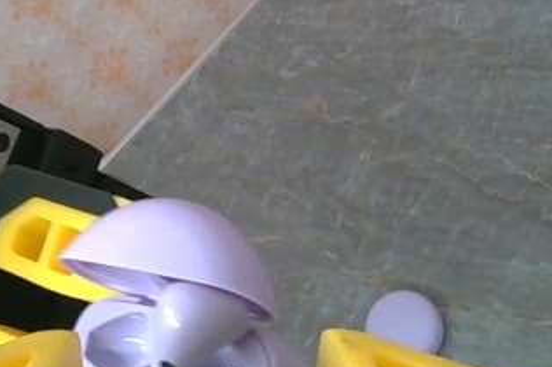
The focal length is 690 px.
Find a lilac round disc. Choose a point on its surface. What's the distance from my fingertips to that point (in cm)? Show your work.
Where the fingertips would meet: pixel (200, 359), depth ≈ 9.3 cm
Lilac round disc: pixel (406, 318), depth ≈ 43.2 cm
Forward = object depth − fingertip depth = 43.2 − 9.3 = 33.9 cm
Right of the fingertips ≈ 13.2 cm
Down from the fingertips ≈ 10.2 cm
Straight-line distance = √(forward² + right² + down²) = √(33.9² + 13.2² + 10.2²) = 37.8 cm
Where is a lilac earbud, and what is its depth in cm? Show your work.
Pixel: (200, 318)
Edge pixels: (152, 311), (212, 355)
Size in pixels = √((212 − 152)² + (355 − 311)²) = 74 px
Real size ≈ 1.3 cm
Distance = focal length × real size / size in pixels = 690 × 1.3 / 74 = 12.1 cm
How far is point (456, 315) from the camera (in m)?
0.43
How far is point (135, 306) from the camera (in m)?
0.14
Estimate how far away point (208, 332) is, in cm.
11.9
